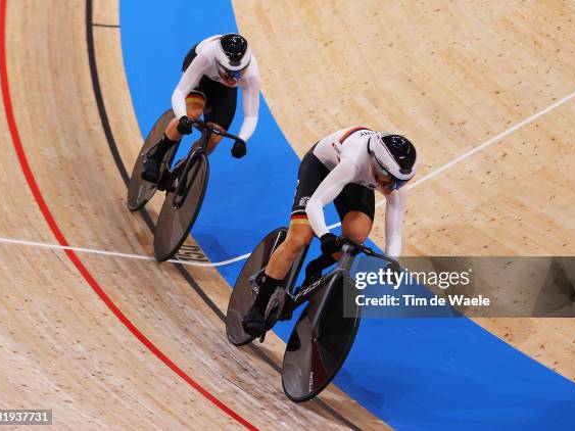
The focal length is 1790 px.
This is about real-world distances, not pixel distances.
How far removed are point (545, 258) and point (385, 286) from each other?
105cm

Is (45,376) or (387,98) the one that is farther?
(387,98)

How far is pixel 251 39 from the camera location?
1572cm

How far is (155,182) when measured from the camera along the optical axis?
37.0ft

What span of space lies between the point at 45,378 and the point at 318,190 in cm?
158

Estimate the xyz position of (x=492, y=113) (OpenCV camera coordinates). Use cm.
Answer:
(156, -77, 1355)

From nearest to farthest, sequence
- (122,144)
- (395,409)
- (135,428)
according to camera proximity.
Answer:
(135,428), (395,409), (122,144)

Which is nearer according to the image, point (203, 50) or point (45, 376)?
point (45, 376)

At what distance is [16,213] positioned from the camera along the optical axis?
37.8 feet

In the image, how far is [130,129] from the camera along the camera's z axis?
1410cm

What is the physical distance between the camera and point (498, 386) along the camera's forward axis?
10039 millimetres

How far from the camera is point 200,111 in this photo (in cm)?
1128

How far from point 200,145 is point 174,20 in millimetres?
5632

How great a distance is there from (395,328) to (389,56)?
423 centimetres

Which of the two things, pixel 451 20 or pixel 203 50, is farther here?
pixel 451 20

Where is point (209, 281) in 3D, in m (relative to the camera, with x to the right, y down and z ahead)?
(-0.50, 0.43, 11.59)

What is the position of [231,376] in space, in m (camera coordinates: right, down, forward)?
(-0.30, 0.86, 9.55)

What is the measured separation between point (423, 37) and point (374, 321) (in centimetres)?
431

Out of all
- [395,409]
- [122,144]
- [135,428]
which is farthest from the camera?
[122,144]

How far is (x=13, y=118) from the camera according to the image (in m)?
13.5

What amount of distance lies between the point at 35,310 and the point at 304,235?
5.20ft

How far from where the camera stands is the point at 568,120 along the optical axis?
13.1m

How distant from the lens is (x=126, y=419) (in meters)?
8.16
